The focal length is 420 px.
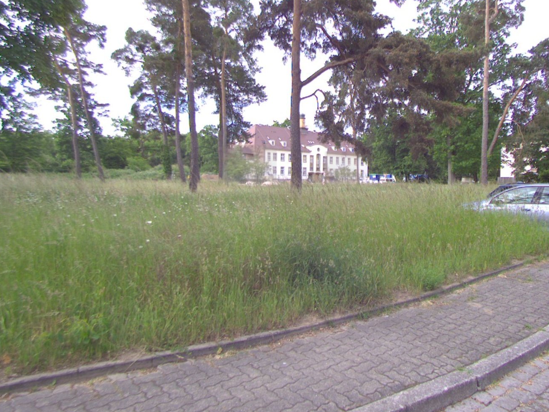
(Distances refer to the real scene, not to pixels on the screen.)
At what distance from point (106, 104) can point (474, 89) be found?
4671cm

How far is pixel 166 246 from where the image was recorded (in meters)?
5.23

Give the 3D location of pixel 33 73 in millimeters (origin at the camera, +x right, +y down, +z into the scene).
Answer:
(-8574, -4573, 15537)

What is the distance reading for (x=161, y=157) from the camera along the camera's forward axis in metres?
52.7

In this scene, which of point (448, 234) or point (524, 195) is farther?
point (524, 195)

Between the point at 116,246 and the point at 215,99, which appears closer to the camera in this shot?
the point at 116,246

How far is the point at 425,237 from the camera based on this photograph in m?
6.21

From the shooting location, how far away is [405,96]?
14.2 m

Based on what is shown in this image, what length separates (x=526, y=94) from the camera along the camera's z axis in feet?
170

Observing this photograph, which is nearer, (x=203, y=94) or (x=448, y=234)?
(x=448, y=234)

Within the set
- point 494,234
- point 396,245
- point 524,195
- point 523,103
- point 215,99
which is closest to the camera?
point 396,245

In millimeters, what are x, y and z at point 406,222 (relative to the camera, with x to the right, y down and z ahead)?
(2170, 252, 6741)

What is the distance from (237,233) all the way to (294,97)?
12289 mm

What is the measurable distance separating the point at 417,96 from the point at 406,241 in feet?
23.5

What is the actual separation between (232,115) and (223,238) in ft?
168

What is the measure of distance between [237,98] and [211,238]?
53.0 m

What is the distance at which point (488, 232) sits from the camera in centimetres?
656

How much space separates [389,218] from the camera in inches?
256

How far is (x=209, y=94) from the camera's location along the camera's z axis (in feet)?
158

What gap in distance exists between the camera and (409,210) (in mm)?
6651

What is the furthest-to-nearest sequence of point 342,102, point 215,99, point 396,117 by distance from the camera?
point 342,102 > point 215,99 > point 396,117

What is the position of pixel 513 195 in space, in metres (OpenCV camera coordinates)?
(5.15, -0.20, 8.67)

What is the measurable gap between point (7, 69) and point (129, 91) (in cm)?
3907
